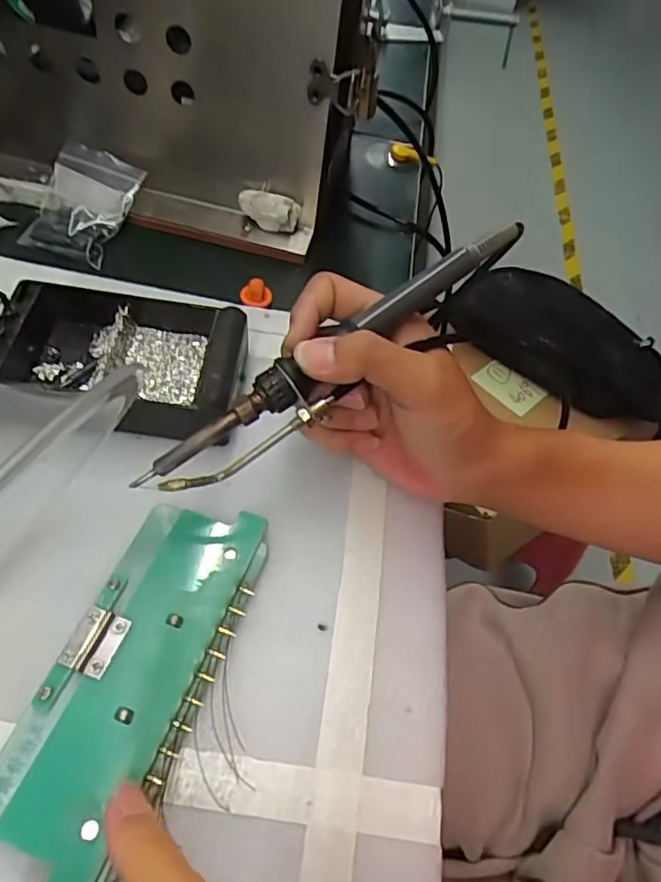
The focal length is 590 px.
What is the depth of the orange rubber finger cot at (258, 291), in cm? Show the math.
Edge pixels: (239, 294), (272, 294)
Real size parallel to the image plane ≈ 2.2 cm
Apparent size = 272 - 239 = 33 px
Distance from the camera = focal length · real size / apparent size = 590 · 2.2 / 33 = 39.3 cm
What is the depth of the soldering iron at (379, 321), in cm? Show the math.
Edge pixels: (130, 485), (522, 225)
Real size parallel to the image plane ≈ 21.5 cm
Apparent size = √((522 - 130)² + (485 - 225)²) = 470 px
Distance from the camera = focal length · real size / apparent size = 590 · 21.5 / 470 = 27.0 cm
